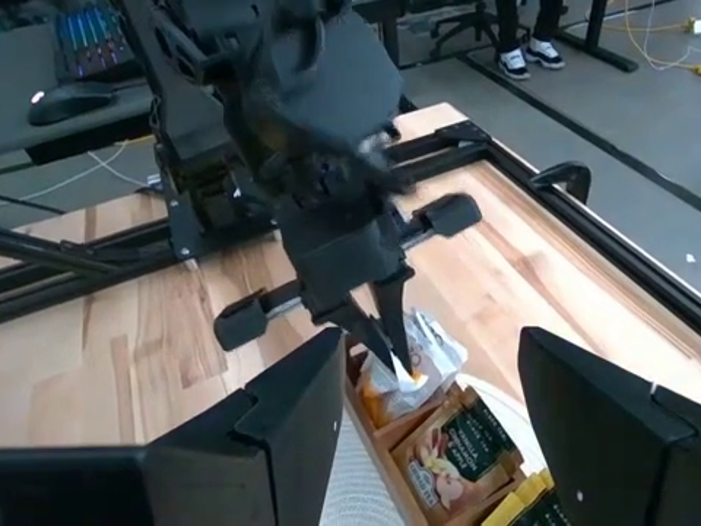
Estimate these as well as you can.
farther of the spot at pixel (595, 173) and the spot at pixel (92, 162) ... The spot at pixel (92, 162)
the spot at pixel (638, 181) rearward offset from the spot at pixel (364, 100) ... 6 feet
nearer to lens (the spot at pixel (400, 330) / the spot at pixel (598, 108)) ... The spot at pixel (400, 330)
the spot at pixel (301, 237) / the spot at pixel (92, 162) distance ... 9 feet
